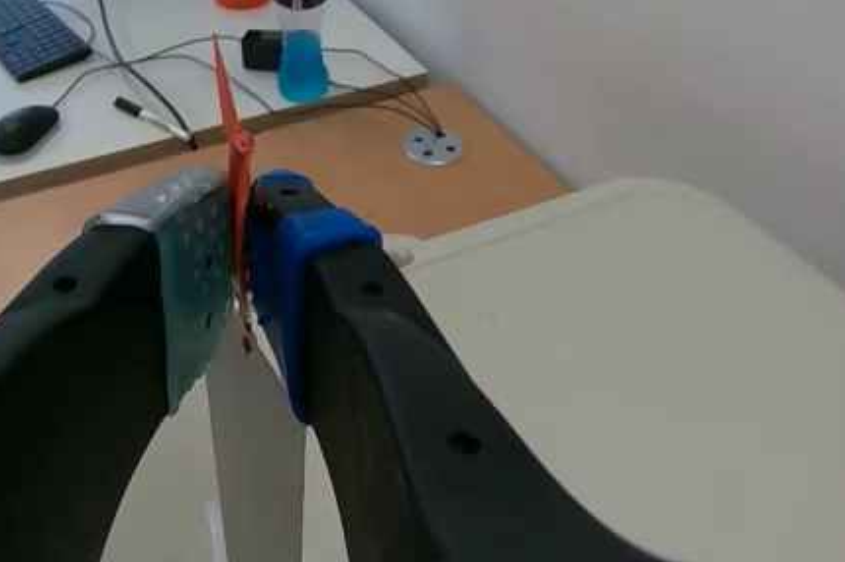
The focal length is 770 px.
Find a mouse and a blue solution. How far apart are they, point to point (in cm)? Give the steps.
Mouse: at (14, 136), depth ≈ 95.0 cm
Blue solution: at (301, 69), depth ≈ 102.7 cm
Gap across the image ≈ 36.6 cm
Depth gap = 102.7 - 95.0 = 7.7 cm
Straight-line distance = √(gap across the image² + depth gap²) = √(36.6² + 7.7²) = 37.4 cm
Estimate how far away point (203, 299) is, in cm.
11.9
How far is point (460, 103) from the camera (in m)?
1.042
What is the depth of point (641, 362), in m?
0.424
